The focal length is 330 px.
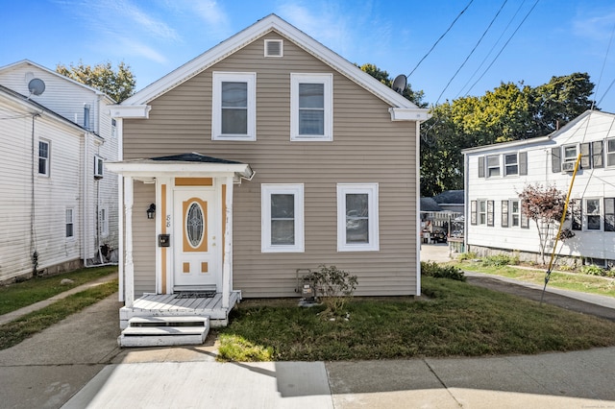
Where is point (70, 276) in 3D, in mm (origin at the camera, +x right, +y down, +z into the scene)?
(-8439, 2585, 11727)

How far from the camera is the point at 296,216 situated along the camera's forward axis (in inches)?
303

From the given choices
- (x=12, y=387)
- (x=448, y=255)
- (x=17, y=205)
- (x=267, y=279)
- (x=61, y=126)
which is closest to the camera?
(x=12, y=387)

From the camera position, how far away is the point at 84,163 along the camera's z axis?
1459 cm

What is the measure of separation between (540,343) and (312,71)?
705 cm

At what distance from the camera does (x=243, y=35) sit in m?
7.62

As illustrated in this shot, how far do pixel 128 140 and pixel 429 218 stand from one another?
23219 mm

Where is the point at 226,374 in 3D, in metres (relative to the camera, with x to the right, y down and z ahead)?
(-1.09, 2.29, 4.42)

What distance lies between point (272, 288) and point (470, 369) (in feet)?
14.1

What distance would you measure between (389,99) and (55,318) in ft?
28.2

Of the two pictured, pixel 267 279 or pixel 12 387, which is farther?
pixel 267 279

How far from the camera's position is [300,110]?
7859mm

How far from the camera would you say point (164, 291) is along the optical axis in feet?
23.8

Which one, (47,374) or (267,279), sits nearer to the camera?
(47,374)

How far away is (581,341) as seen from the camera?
5641 millimetres

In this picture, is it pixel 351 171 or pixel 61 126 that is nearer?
pixel 351 171

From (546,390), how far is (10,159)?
47.2 ft

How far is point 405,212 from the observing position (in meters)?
7.86

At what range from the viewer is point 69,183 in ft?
44.7

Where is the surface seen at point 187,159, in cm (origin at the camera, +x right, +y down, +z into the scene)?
(-236, -88, 648)

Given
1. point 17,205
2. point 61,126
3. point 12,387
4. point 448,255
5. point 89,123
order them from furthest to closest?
1. point 448,255
2. point 89,123
3. point 61,126
4. point 17,205
5. point 12,387

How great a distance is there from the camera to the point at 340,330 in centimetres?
578

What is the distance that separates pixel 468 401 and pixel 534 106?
40.7 meters
